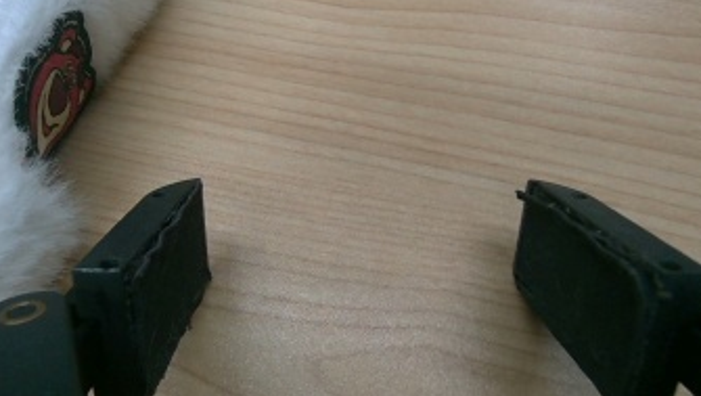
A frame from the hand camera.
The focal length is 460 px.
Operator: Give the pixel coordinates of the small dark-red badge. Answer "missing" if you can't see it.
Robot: (51, 86)
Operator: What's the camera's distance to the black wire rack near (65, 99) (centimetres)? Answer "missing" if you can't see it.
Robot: missing
